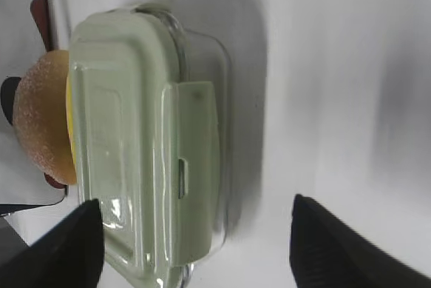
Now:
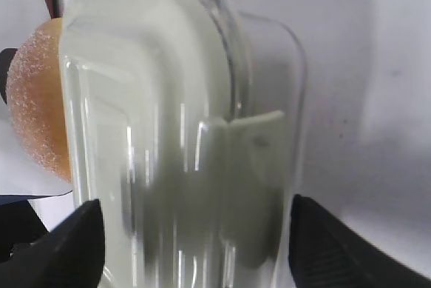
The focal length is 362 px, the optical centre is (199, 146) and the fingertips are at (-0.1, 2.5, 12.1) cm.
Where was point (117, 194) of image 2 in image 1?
[111, 149]
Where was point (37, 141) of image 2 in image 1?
[39, 143]
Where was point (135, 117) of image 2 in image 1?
[124, 92]
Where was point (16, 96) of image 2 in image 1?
[24, 108]
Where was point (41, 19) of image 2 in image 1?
[39, 55]
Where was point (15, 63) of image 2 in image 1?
[23, 83]
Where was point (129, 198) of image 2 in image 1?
[119, 150]
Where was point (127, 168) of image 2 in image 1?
[118, 129]
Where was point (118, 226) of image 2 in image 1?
[112, 178]
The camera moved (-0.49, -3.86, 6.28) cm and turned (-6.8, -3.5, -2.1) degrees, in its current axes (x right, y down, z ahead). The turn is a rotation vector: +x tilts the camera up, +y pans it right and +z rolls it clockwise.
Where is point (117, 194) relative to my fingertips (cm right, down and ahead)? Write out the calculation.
Same point in image 1: (111, 149)
Lens distortion: small
Without the rotation = (111, 149) rotated by (6.8, 3.5, 2.1) degrees = (134, 103)
Shift in y = 103 - 194 = -91 px
Pixels from centre = 103 - 146 = -43 px
Depth = (focal length * move down - pixels from centre * move ahead) / shift = (362 * (-3.86) - (-43) * 6.28) / (-91) = (-1397.32 - (-270.04)) / (-91) = -1127.28 / (-91) = 12.4 cm
Right of the camera = (x - centre x) * depth / focal length = (117 - 199) * 12.4 / 362 = -2.8 cm
Down from the camera = (y - centre y) * depth / focal length = (194 - 146) * 12.4 / 362 = 1.6 cm
From the fingertips = (right, down, depth) - fingertips = (-2.8, 1.6, 12.4) - (-0.1, 2.5, 12.1) = (-2.7, -0.9, 0.3) cm
Would the fingertips close on that exact spot? maybe
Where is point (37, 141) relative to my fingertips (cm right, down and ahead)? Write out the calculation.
Same point in image 1: (39, 143)
Lens distortion: small
Without the rotation = (39, 143) rotated by (6.8, 3.5, 2.1) degrees = (64, 95)
Shift in y = 95 - 141 = -46 px
Pixels from centre = 95 - 146 = -51 px
Depth = (focal length * move down - pixels from centre * move ahead) / shift = (362 * (-3.86) - (-51) * 6.28) / (-46) = (-1397.32 - (-320.28)) / (-46) = -1077.04 / (-46) = 23.4 cm
Right of the camera = (x - centre x) * depth / focal length = (37 - 199) * 23.4 / 362 = -10.5 cm
Down from the camera = (y - centre y) * depth / focal length = (141 - 146) * 23.4 / 362 = -0.3 cm
From the fingertips = (right, down, depth) - fingertips = (-10.5, -0.3, 23.4) - (-0.1, 2.5, 12.1) = (-10.4, -2.8, 11.3) cm
Would the fingertips close on that exact spot? no
